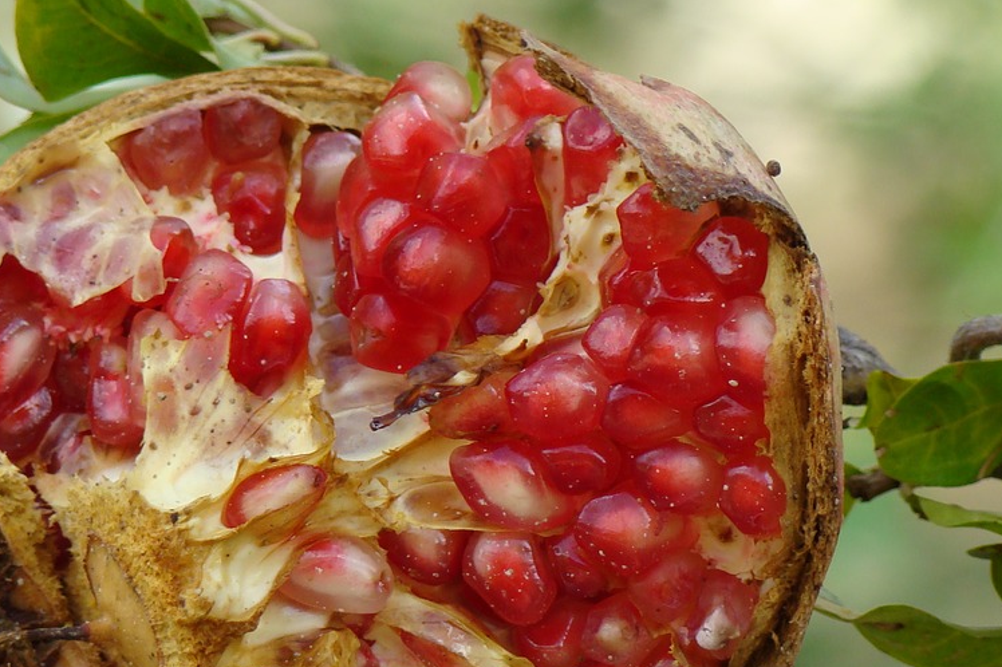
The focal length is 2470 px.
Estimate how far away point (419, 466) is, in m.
0.222
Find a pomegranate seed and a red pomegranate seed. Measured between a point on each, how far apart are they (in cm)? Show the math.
Pomegranate seed: pixel (508, 486), depth ≈ 21.5 cm
Red pomegranate seed: pixel (628, 533), depth ≈ 21.2 cm
Gap in the image plane ≈ 1.1 cm
Depth gap = 21.5 - 21.2 = 0.3 cm
Straight-line distance = sqrt(gap in the image plane^2 + depth gap^2) = sqrt(1.1^2 + 0.3^2) = 1.1 cm
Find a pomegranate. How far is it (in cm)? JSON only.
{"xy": [362, 486], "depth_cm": 22.2}
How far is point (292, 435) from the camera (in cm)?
22.1
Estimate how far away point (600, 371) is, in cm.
21.3
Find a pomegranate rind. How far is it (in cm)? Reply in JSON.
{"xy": [190, 642], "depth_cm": 21.7}
